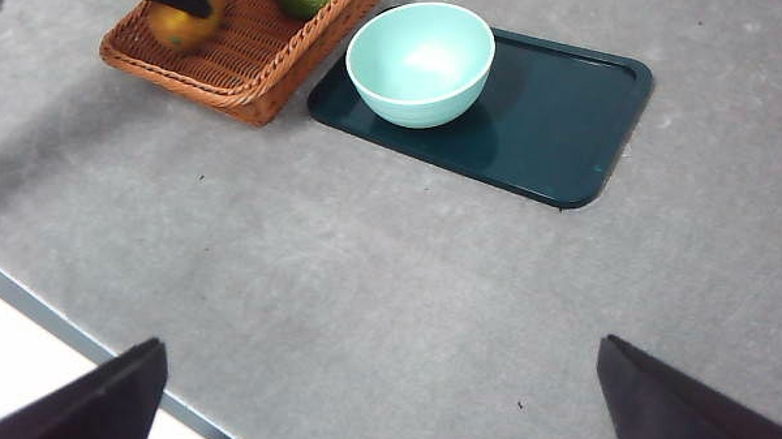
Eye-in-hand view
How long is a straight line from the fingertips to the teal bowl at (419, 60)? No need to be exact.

43 centimetres

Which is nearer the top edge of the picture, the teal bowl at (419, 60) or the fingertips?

the teal bowl at (419, 60)

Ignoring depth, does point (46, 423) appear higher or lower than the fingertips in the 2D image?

lower

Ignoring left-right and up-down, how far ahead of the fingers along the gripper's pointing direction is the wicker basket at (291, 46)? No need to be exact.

41 centimetres

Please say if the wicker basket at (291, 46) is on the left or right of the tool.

left

